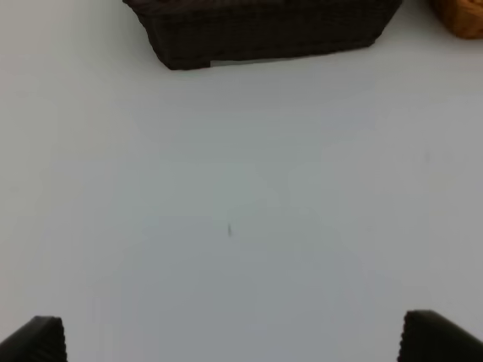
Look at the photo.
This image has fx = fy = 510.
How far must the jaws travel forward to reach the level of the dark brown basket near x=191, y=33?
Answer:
39.5 centimetres.
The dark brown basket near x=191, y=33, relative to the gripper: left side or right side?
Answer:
Left.
